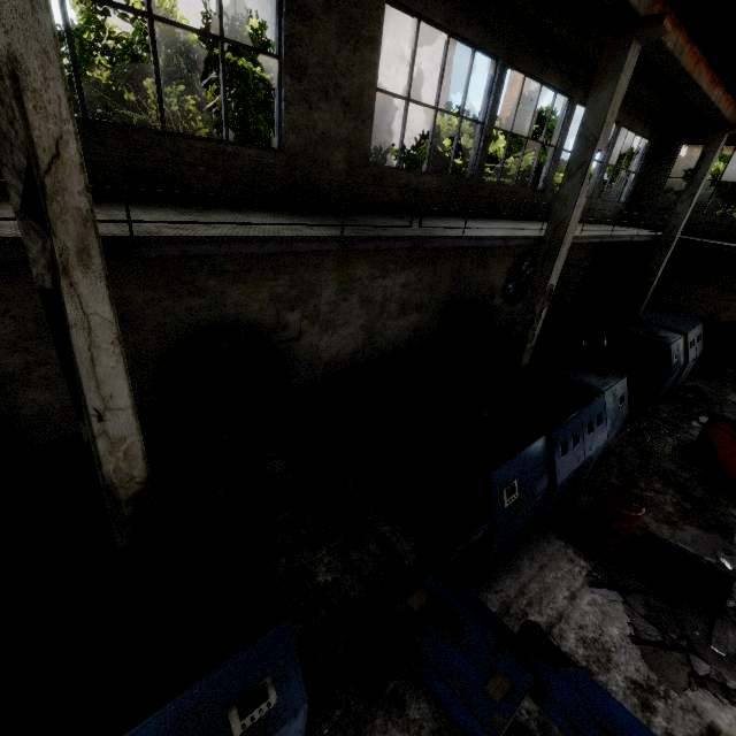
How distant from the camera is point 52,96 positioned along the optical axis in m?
2.45

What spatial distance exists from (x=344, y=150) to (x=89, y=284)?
5760mm

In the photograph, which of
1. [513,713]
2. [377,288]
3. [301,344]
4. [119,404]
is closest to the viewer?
[513,713]

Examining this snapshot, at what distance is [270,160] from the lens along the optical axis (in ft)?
20.9

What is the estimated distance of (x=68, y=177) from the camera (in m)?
2.66

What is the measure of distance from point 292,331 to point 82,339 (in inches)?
202

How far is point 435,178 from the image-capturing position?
8.99 m

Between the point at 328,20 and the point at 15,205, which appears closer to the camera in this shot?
the point at 15,205

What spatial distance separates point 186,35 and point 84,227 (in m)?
18.0

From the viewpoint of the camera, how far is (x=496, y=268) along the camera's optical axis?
1252cm

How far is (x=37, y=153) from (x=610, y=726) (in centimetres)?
563

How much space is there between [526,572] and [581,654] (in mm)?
1070

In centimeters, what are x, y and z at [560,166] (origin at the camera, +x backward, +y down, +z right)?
(-3294, -1806, 1724)

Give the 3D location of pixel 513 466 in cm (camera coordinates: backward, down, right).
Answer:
(-489, 131, 193)

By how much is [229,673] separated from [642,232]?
59.8ft

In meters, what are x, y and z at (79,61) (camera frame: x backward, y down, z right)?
(-10.52, -8.76, -8.24)

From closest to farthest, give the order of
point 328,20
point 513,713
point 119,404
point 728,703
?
1. point 513,713
2. point 119,404
3. point 728,703
4. point 328,20

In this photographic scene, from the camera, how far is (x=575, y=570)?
18.0 ft

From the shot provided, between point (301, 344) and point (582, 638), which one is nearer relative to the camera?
point (582, 638)

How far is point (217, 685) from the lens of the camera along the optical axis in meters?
2.51

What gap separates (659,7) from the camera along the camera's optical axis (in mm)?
6684

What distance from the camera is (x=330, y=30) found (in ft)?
20.0

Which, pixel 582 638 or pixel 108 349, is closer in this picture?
pixel 108 349
